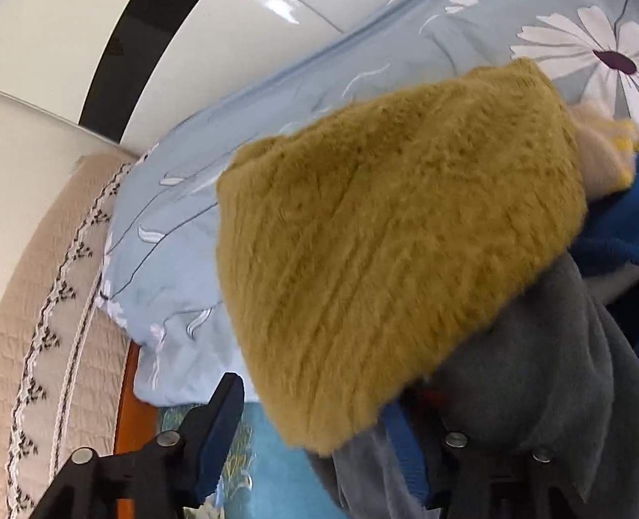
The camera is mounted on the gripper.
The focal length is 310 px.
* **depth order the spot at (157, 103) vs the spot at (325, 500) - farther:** the spot at (157, 103)
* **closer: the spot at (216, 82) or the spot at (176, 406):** the spot at (176, 406)
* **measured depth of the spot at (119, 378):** 70 centimetres
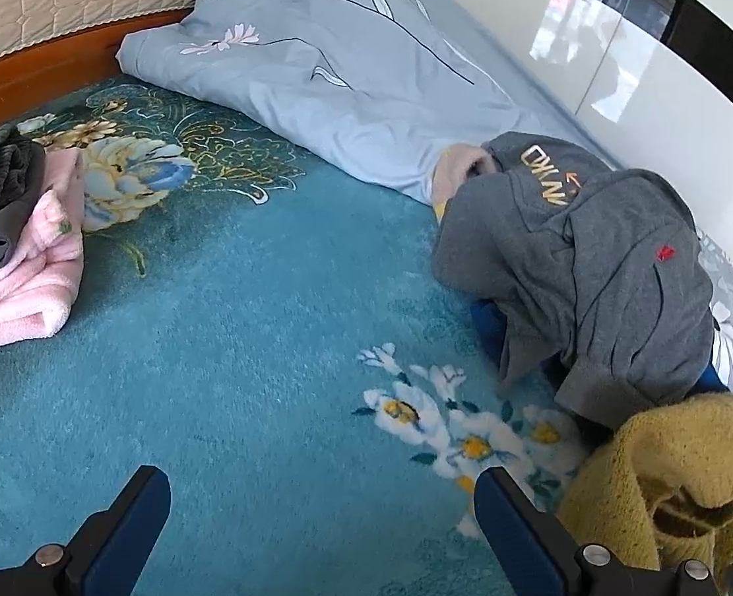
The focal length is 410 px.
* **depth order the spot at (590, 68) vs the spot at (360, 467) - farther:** the spot at (590, 68)
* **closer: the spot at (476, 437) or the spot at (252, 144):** the spot at (476, 437)
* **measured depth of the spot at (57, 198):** 23 centimetres
